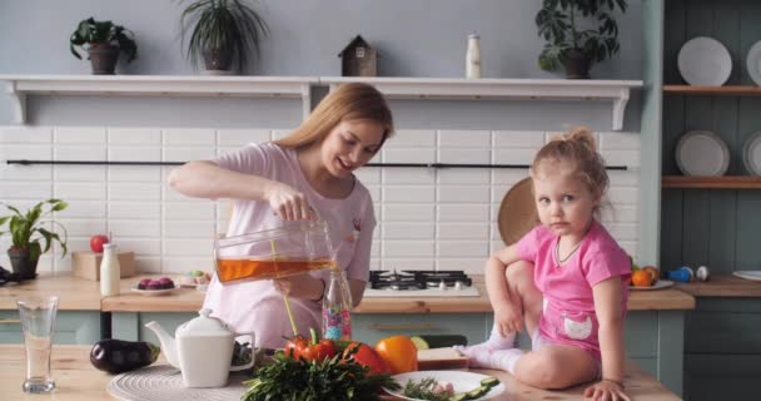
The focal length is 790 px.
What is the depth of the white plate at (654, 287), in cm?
324.9
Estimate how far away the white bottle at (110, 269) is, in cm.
302.3
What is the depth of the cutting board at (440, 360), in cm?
175.5
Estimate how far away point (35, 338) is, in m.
1.557
